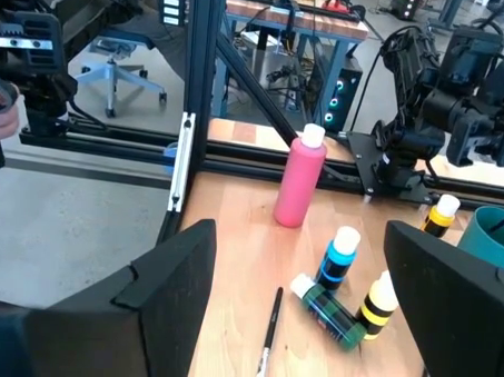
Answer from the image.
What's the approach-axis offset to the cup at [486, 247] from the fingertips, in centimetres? 28.0 centimetres from the fingertips.
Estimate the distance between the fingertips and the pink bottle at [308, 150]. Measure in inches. It measures 14.8 inches.
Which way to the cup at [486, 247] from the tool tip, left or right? Looks like right.
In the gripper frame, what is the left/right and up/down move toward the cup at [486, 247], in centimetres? You'd move 25.0 centimetres to the right and 18.0 centimetres down.
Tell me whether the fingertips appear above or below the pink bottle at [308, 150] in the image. The fingertips appear below the pink bottle at [308, 150] in the image.
